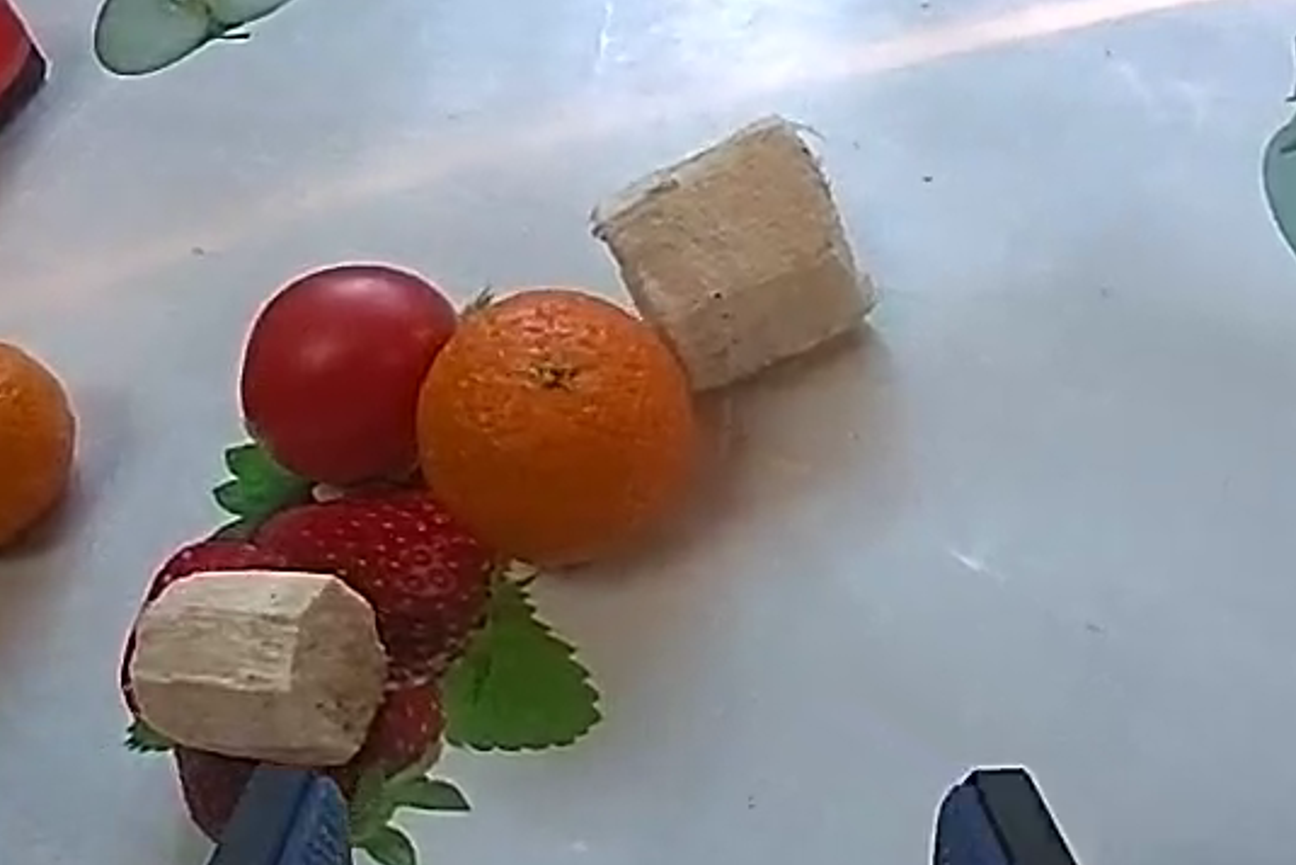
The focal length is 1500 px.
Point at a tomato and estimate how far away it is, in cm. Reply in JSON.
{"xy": [345, 352], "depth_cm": 20.9}
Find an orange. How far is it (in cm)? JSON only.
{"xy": [560, 427], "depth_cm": 18.5}
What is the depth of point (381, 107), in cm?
28.4
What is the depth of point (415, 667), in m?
0.20
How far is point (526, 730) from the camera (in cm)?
19.2
